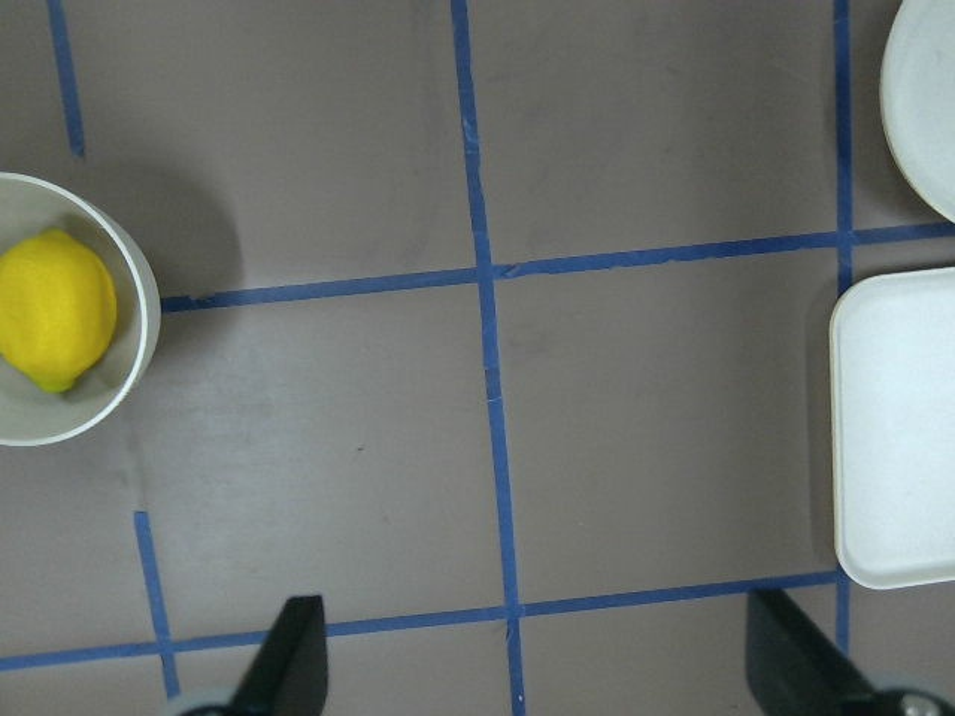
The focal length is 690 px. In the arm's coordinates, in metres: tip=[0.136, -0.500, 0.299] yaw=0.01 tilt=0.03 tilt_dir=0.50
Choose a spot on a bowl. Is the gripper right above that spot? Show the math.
Bowl: at (35, 205)
Spot straight below the gripper: (486, 401)
Gap right in the picture ~ -0.271 m
Gap up in the picture ~ 0.132 m
Picture right, in the arm's axes = (cos(yaw), sin(yaw)) = (cos(0.01), sin(0.01)) = (1.000, 0.010)
Picture up, in the arm's axes = (-sin(yaw), cos(yaw)) = (-0.010, 1.000)
Move = gap right * picture right + gap up * picture up = -0.271 * (1.000, 0.010) + 0.132 * (-0.010, 1.000) = (-0.272, 0.129) m
New position = tip + move = (0.136, -0.500) + (-0.272, 0.129) = (-0.136, -0.371) m
Length of the move = sqrt((-0.272)**2 + 0.129**2) = 0.301 m
Lined up (within 0.02 m)? 0.301 >= 0.02, so no
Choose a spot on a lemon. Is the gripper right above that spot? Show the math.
Lemon: at (57, 294)
Spot straight below the gripper: (486, 401)
Gap right in the picture ~ -0.241 m
Gap up in the picture ~ 0.076 m
Picture right, in the arm's axes = (cos(yaw), sin(yaw)) = (cos(0.01), sin(0.01)) = (1.000, 0.010)
Picture up, in the arm's axes = (-sin(yaw), cos(yaw)) = (-0.010, 1.000)
Move = gap right * picture right + gap up * picture up = -0.241 * (1.000, 0.010) + 0.076 * (-0.010, 1.000) = (-0.242, 0.074) m
New position = tip + move = (0.136, -0.500) + (-0.242, 0.074) = (-0.106, -0.426) m
Length of the move = sqrt((-0.242)**2 + 0.074**2) = 0.253 m
Lined up (within 0.02 m)? 0.253 >= 0.02, so no
